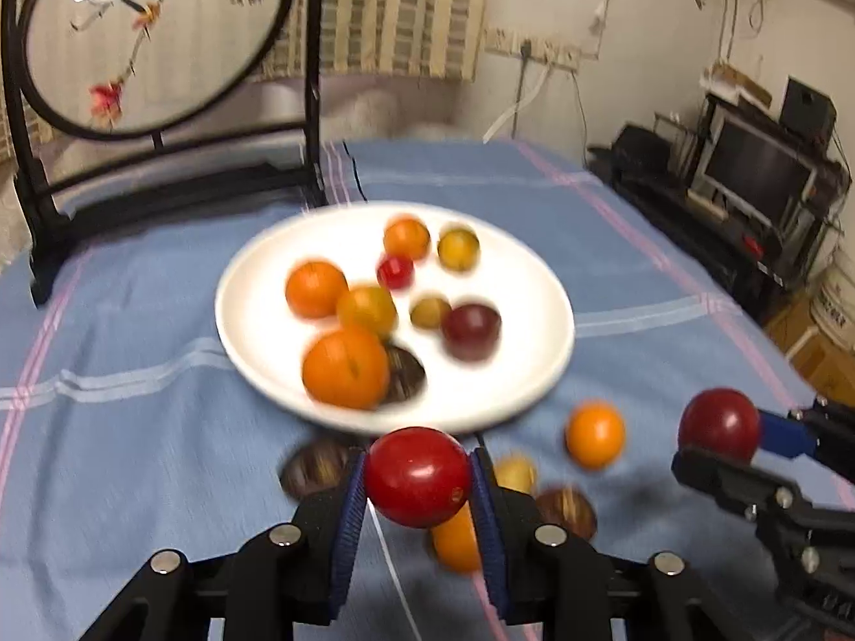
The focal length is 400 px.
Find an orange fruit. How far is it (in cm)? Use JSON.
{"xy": [344, 364], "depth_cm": 18.5}
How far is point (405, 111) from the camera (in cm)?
97.7
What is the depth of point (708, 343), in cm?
31.3
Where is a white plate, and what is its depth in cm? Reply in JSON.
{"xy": [265, 341], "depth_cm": 26.0}
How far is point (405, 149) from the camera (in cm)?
58.6
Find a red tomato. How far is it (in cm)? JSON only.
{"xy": [416, 469], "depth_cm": 10.4}
